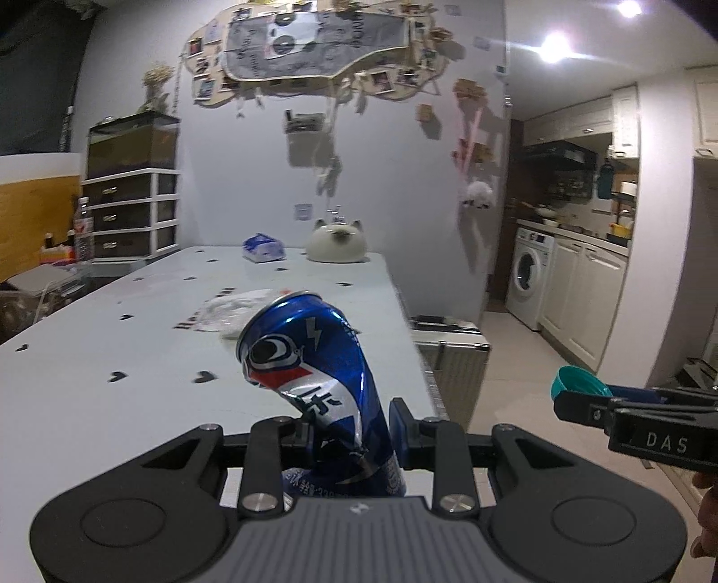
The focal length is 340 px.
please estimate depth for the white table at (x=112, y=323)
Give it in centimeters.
45.8
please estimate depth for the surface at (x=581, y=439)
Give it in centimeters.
133.9
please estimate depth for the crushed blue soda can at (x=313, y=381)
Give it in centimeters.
12.3
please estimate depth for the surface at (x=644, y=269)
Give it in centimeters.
131.2
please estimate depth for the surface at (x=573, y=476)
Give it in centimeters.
6.1
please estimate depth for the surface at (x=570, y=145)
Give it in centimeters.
210.8
